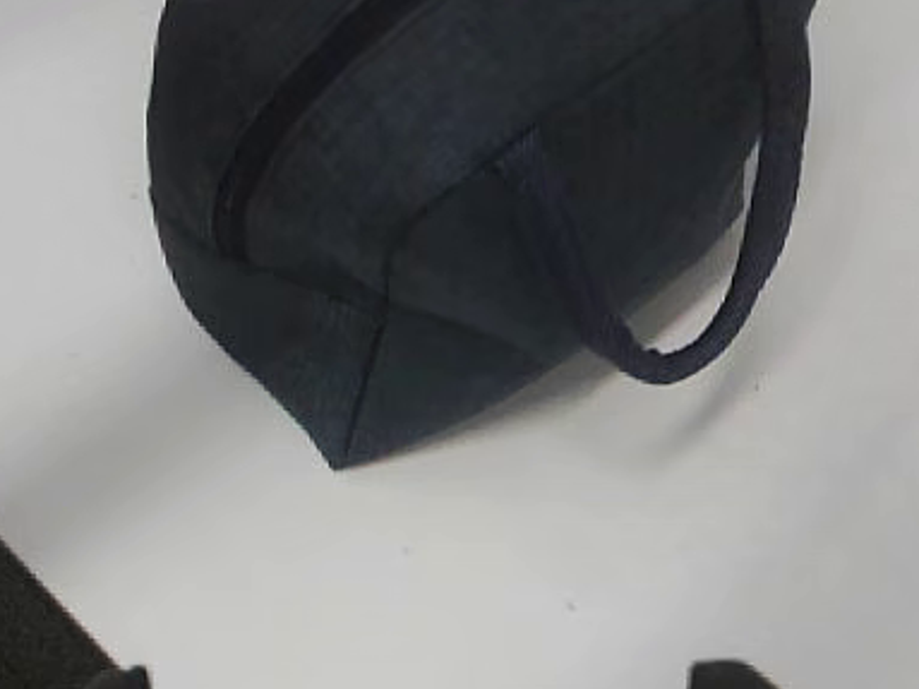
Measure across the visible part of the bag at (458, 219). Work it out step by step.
Real size ≈ 22.2 cm
Endpoints: (154, 219), (793, 219)
Size in the image = 793 - 154 = 639 px
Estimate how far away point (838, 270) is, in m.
0.55
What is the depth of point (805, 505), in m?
0.49
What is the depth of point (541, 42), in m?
0.33
